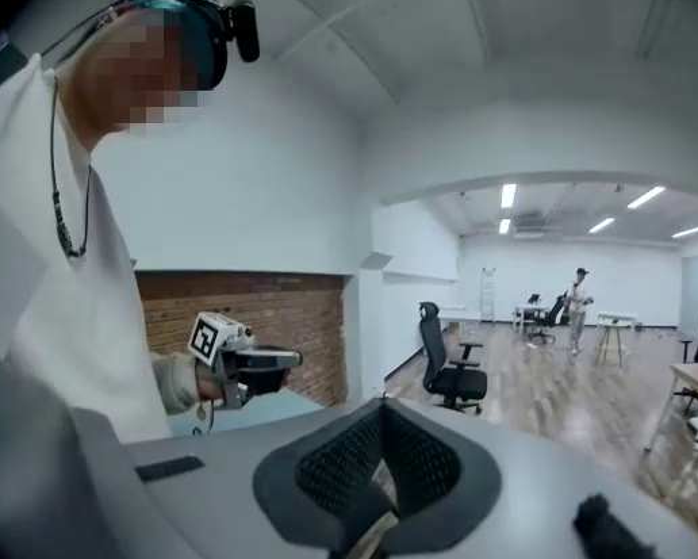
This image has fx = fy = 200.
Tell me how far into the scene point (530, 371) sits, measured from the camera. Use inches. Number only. 89.0
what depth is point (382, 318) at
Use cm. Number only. 221.8
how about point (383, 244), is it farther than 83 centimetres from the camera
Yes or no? yes
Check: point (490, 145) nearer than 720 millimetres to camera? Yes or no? no
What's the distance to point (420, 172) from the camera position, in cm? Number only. 169.0
